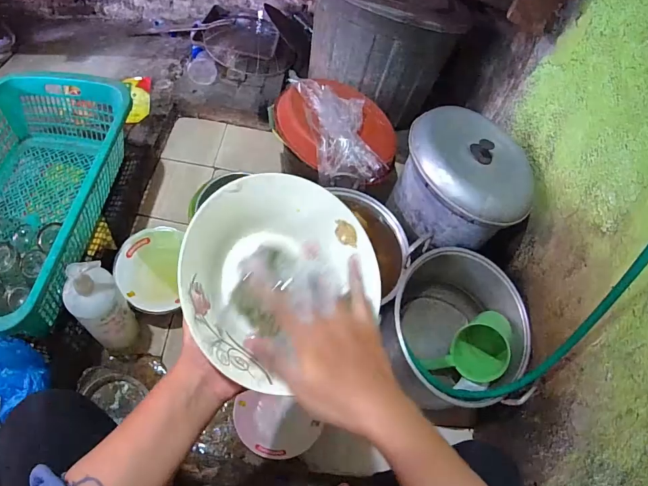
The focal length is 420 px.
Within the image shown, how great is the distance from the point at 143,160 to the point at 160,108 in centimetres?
22.5

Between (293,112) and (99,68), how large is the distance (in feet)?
2.347

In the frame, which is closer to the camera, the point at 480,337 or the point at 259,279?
the point at 259,279

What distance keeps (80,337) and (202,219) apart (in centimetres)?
64.0

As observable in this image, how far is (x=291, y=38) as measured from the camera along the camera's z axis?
4.725 feet

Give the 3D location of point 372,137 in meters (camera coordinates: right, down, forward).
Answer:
(0.133, -0.271, 1.056)

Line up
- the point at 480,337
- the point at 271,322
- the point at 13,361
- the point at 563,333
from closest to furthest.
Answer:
the point at 271,322, the point at 13,361, the point at 563,333, the point at 480,337

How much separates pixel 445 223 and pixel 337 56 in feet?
1.878

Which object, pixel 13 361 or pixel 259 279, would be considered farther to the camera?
pixel 13 361

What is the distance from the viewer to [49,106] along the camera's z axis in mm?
867

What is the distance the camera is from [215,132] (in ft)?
3.799

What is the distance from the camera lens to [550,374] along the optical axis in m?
0.757

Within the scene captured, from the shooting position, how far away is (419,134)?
34.37 inches

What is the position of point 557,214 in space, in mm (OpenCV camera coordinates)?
(541, -70, 843)

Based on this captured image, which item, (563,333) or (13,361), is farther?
(563,333)

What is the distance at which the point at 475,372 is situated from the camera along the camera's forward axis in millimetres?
869

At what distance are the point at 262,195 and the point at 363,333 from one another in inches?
6.13

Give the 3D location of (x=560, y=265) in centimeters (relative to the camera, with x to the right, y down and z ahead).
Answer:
(53.3, 4.0, 81.8)

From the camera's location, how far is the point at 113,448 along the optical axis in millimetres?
285

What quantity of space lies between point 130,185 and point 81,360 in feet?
1.469

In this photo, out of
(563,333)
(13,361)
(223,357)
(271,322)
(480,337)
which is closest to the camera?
(223,357)

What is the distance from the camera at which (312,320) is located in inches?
14.15

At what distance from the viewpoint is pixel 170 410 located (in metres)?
0.316
